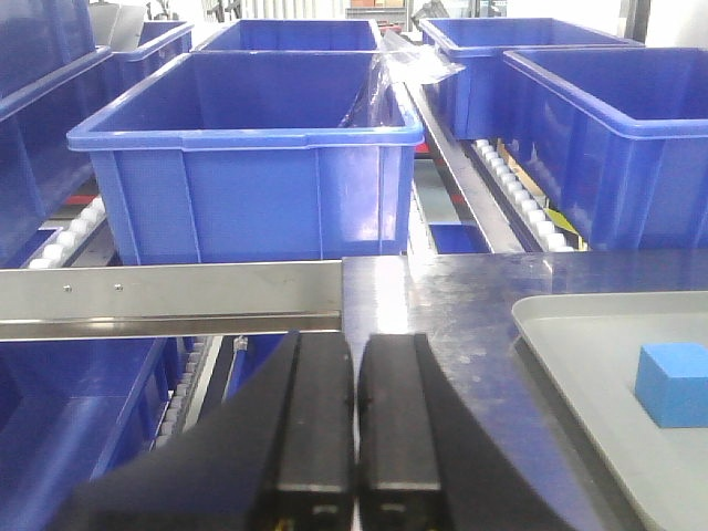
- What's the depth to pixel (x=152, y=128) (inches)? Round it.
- 28 inches.
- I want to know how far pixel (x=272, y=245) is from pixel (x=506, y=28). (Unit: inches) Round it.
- 41 inches.
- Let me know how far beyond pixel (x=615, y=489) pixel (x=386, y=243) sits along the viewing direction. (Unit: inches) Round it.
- 13 inches.
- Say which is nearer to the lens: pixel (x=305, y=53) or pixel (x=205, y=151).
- Pixel (x=205, y=151).
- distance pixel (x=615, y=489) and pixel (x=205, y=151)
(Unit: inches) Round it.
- 17 inches.
